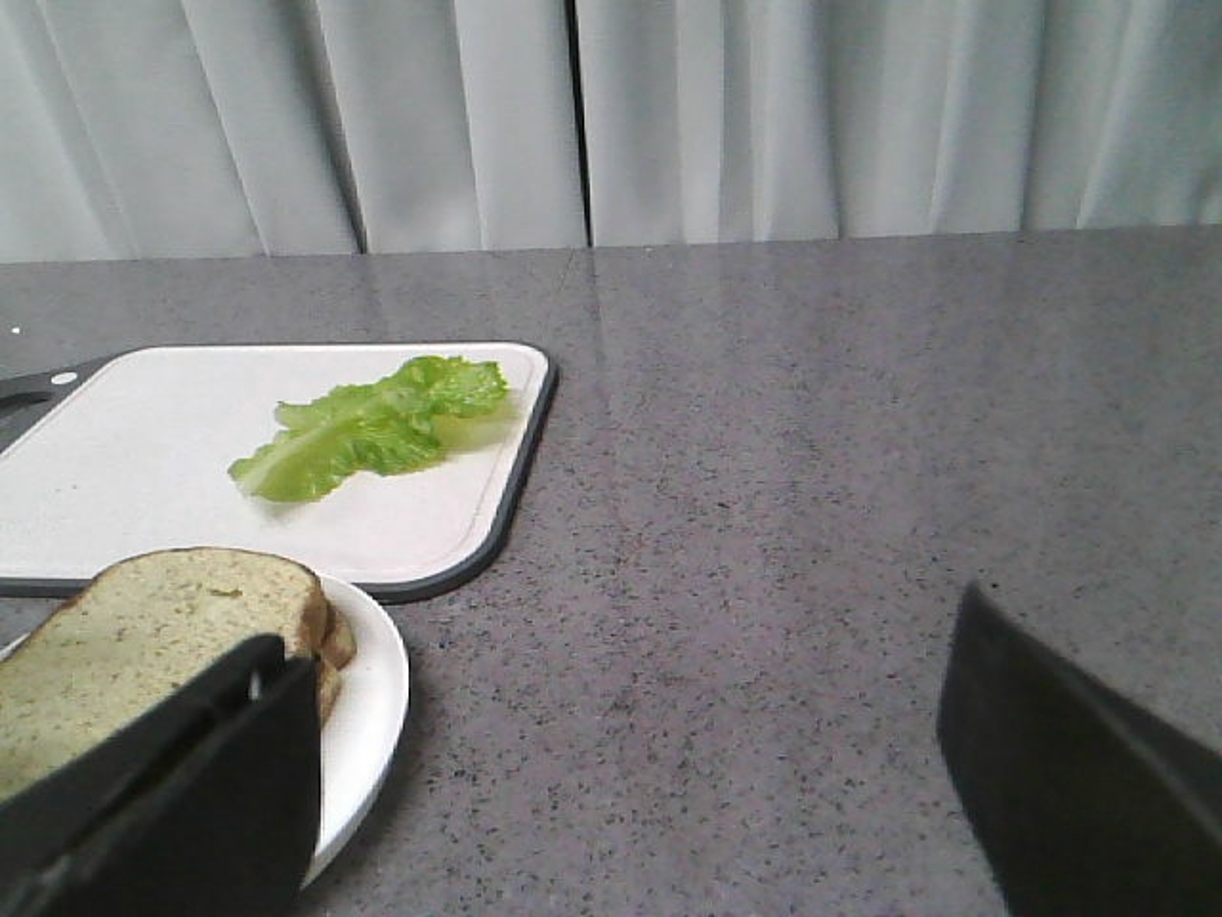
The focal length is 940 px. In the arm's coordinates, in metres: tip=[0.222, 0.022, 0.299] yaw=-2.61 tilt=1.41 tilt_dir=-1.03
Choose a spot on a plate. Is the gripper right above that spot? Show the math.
Plate: at (365, 717)
Spot straight below the gripper: below the picture
Error right in the picture ≈ -0.112 m
Error up in the picture ≈ 0.168 m
Picture right, in the arm's axes = (cos(yaw), sin(yaw)) = (cos(-2.61), sin(-2.61)) = (-0.862, -0.507)
Picture up, in the arm's axes = (-sin(yaw), cos(yaw)) = (0.507, -0.862)
Move = error right * picture right + error up * picture up = -0.112 * (-0.862, -0.507) + 0.168 * (0.507, -0.862) = (0.182, -0.088) m
Goal = tip + move = (0.222, 0.022) + (0.182, -0.088) = (0.404, -0.066) m
Length of the move = sqrt(0.182^2 + (-0.088)^2) = 0.202 m
Lined up (within 0.02 m)? 0.202 >= 0.02, so no
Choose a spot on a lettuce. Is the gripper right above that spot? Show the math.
Lettuce: at (373, 430)
Spot straight below the gripper: below the picture
Error right in the picture ≈ -0.147 m
Error up in the picture ≈ 0.358 m
Picture right, in the arm's axes = (cos(yaw), sin(yaw)) = (cos(-2.61), sin(-2.61)) = (-0.862, -0.507)
Picture up, in the arm's axes = (-sin(yaw), cos(yaw)) = (0.507, -0.862)
Move = error right * picture right + error up * picture up = -0.147 * (-0.862, -0.507) + 0.358 * (0.507, -0.862) = (0.308, -0.234) m
Goal = tip + move = (0.222, 0.022) + (0.308, -0.234) = (0.530, -0.212) m
Length of the move = sqrt(0.308^2 + (-0.234)^2) = 0.387 m
Lined up (within 0.02 m)? 0.387 >= 0.02, so no
